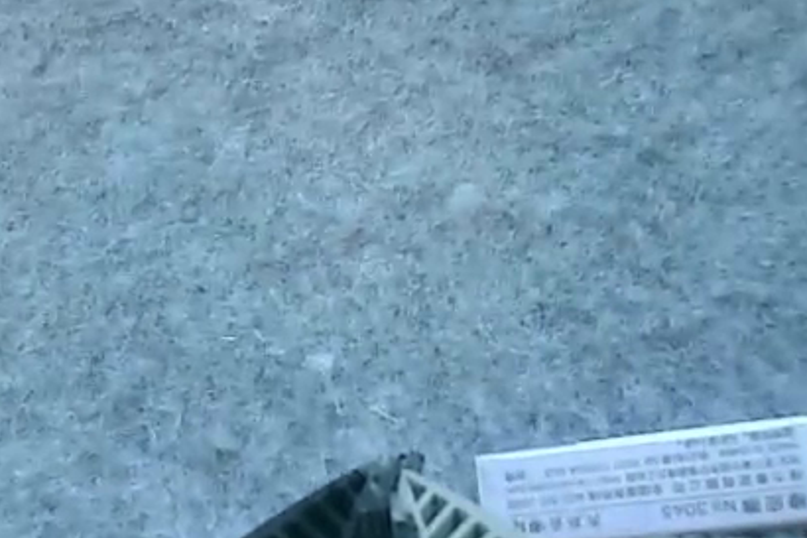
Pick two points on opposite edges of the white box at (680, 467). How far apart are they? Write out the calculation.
Actual size ~ 1.5 cm
Opposite edges: (677, 431), (688, 533)
Size in pixels = sqrt((688 - 677)**2 + (533 - 431)**2) = 103 px
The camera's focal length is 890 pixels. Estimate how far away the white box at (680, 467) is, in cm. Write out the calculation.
Depth = focal length * actual size / size in pixels = 890 * 1.5 / 103 = 13.0 cm
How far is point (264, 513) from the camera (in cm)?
16.9
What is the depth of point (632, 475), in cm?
13.7
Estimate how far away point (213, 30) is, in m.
0.199
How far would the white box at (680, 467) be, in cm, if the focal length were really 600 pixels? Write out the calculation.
Depth = focal length * actual size / size in pixels = 600 * 1.5 / 103 = 8.7 cm
